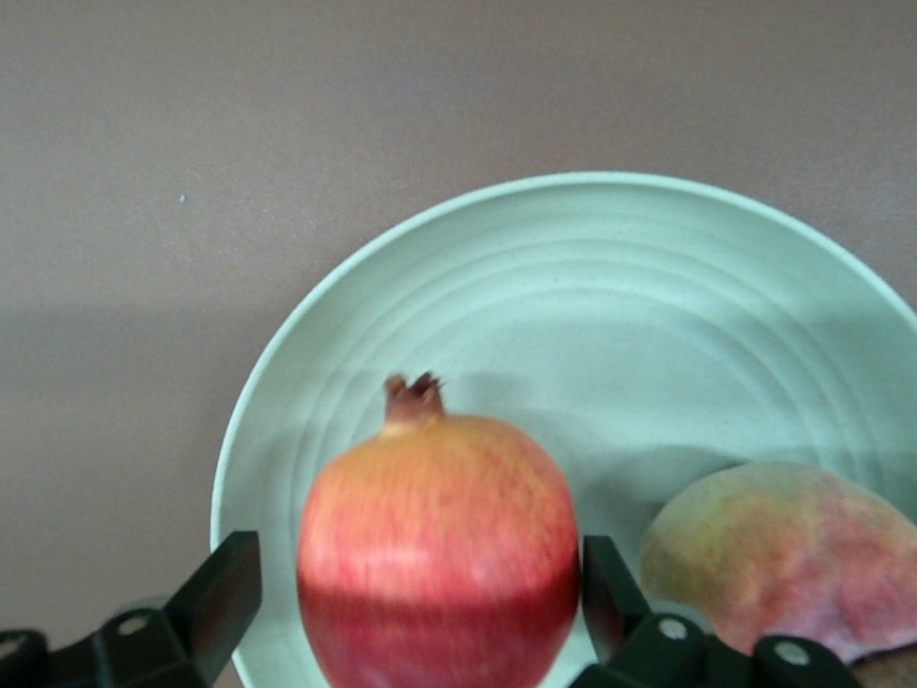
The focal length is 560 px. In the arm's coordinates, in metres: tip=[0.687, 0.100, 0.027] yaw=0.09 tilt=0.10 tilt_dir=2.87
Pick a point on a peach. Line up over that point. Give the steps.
Peach: at (781, 552)
Where the gripper would land: (425, 548)
Offset right in the image ≈ 0.086 m
Offset up in the image ≈ 0.015 m
Image right, in the arm's axes = (cos(yaw), sin(yaw)) = (cos(0.09), sin(0.09)) = (0.996, 0.090)
Image up, in the arm's axes = (-sin(yaw), cos(yaw)) = (-0.090, 0.996)
Move = offset right * image right + offset up * image up = 0.086 * (0.996, 0.090) + 0.015 * (-0.090, 0.996) = (0.084, 0.023) m
New position = tip + move = (0.687, 0.100) + (0.084, 0.023) = (0.771, 0.123) m
Length of the move = sqrt(0.084^2 + 0.023^2) = 0.087 m
Lined up before moving (within 0.02 m)? 0.087 >= 0.02, so no
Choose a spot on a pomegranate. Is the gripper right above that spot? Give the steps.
Pomegranate: at (437, 552)
Where the gripper would land: (425, 548)
Offset right in the image ≈ 0.010 m
Offset up in the image ≈ 0.019 m
Image right, in the arm's axes = (cos(yaw), sin(yaw)) = (cos(0.09), sin(0.09)) = (0.996, 0.090)
Image up, in the arm's axes = (-sin(yaw), cos(yaw)) = (-0.090, 0.996)
Move = offset right * image right + offset up * image up = 0.010 * (0.996, 0.090) + 0.019 * (-0.090, 0.996) = (0.008, 0.020) m
New position = tip + move = (0.687, 0.100) + (0.008, 0.020) = (0.695, 0.120) m
Length of the move = sqrt(0.008^2 + 0.020^2) = 0.022 m
Lined up (within 0.02 m)? 0.022 >= 0.02, so no
